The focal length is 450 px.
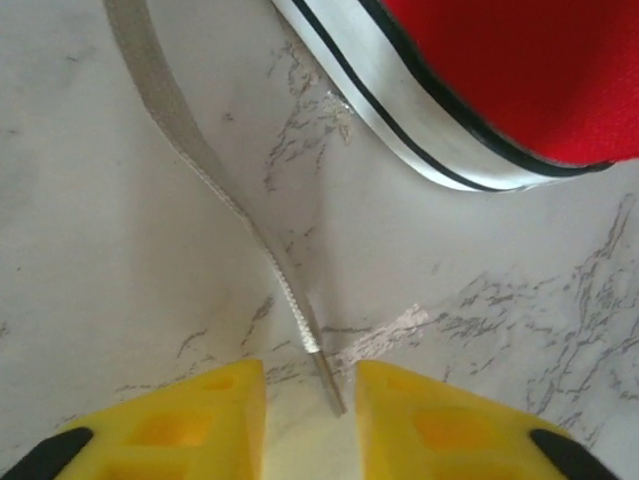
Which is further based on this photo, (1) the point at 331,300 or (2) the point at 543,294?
(2) the point at 543,294

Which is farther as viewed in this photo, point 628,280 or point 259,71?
point 628,280

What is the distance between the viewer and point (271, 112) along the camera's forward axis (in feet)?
0.314

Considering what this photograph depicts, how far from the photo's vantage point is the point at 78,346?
0.083 metres

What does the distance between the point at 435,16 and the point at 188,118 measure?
0.163 feet

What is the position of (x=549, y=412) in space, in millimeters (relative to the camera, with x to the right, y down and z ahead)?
(63, 48, 124)

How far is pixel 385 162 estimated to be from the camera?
4.15 inches

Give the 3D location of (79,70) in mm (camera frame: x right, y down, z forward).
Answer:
(-45, -32, 83)

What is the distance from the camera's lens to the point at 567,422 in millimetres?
126

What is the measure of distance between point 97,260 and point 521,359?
4.19 inches

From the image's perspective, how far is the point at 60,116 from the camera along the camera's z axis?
0.082 meters

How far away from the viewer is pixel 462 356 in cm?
11.3

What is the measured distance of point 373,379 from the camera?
83 mm

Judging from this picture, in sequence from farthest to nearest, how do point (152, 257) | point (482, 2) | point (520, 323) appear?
point (520, 323) > point (152, 257) > point (482, 2)

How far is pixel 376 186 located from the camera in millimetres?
105

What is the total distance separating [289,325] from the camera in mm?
97

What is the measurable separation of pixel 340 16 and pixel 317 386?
0.076 metres

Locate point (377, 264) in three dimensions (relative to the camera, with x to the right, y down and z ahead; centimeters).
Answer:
(1.3, 0.6, 10.5)

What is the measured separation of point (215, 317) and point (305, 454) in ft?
0.122

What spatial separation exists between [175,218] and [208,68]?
0.031 metres

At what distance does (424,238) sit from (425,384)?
0.040 metres

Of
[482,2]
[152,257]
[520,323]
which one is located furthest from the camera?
[520,323]

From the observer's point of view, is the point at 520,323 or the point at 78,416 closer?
the point at 78,416
